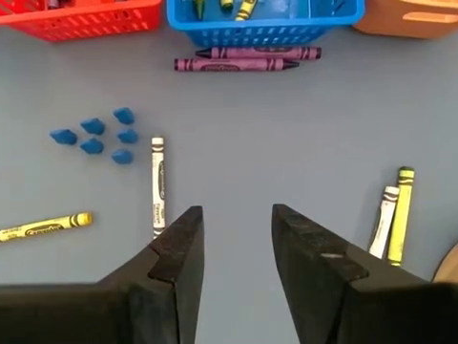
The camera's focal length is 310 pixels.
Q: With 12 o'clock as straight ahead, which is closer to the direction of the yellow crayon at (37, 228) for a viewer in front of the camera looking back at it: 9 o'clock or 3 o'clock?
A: 3 o'clock
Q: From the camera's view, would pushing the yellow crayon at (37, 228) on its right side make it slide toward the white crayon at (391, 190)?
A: no
